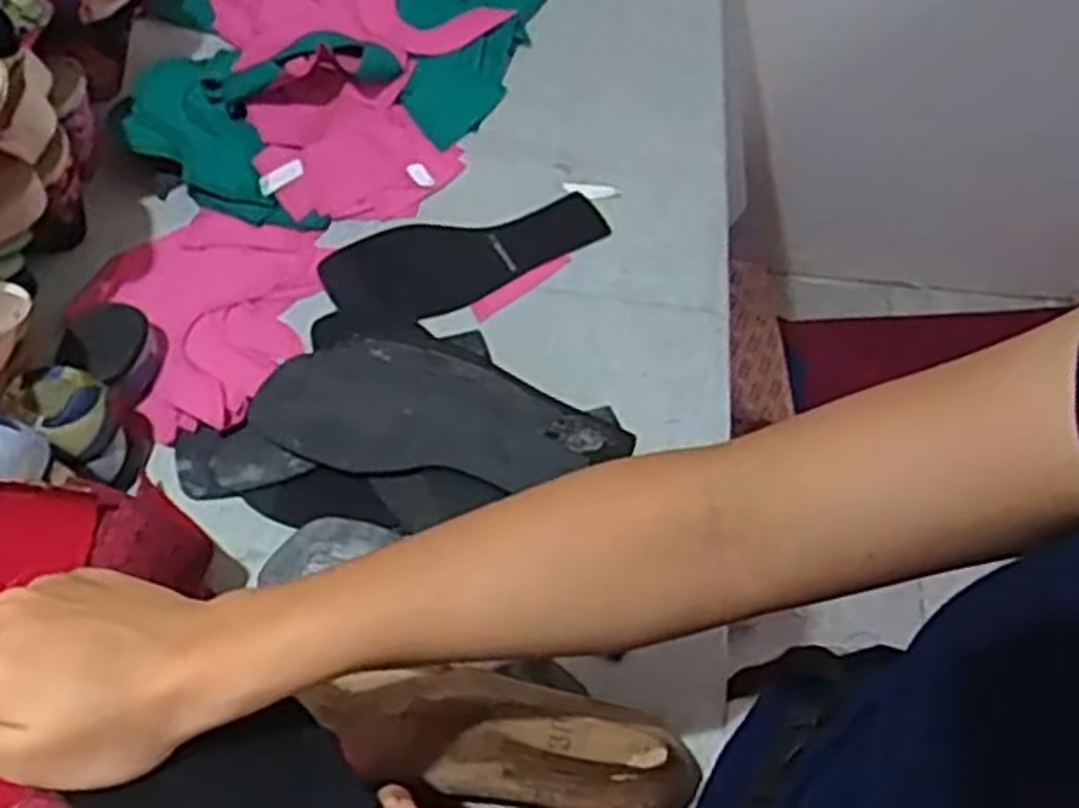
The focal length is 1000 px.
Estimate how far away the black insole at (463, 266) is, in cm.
71.0
